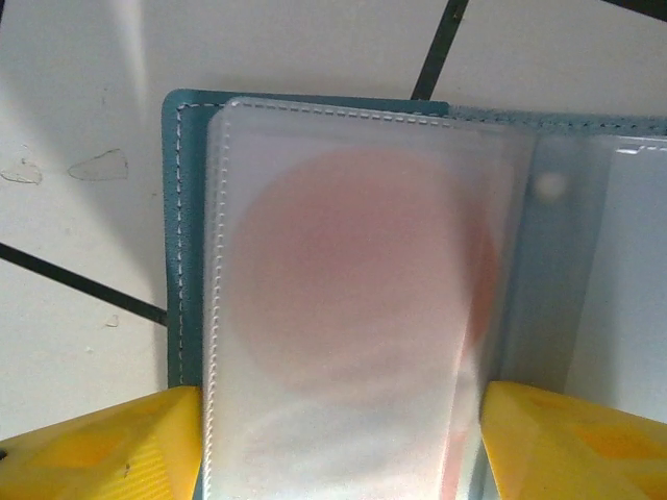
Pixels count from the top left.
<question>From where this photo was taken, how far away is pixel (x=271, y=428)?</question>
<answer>89 mm</answer>
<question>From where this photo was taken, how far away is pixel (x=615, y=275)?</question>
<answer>84 mm</answer>
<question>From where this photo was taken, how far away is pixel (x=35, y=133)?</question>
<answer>98 mm</answer>
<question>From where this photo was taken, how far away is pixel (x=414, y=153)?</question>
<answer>78 mm</answer>
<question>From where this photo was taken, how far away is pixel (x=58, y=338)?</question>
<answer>105 mm</answer>
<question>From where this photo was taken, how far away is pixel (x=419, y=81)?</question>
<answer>87 mm</answer>
